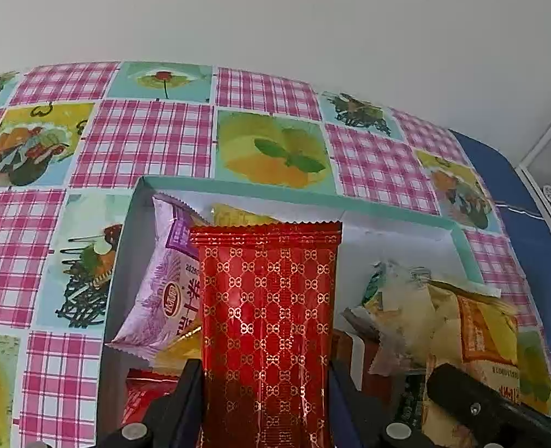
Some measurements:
Looking through the camera, pixel (x=243, y=26) is about 35.7cm away.
The distance from the camera to pixel (x=169, y=164) is 27.7cm.
The distance from the camera to pixel (x=446, y=231) is 30.3cm.
The camera sees pixel (x=439, y=412) at a depth of 11.6cm.
Pixel (x=338, y=263) sits 26.0cm from the camera.
In camera coordinates, pixel (x=486, y=194) has a depth of 40.6cm.
The image puts pixel (x=179, y=174) at a depth of 27.4cm.
The direct distance between pixel (x=338, y=263) and pixel (x=169, y=164) works out to 16.4cm.
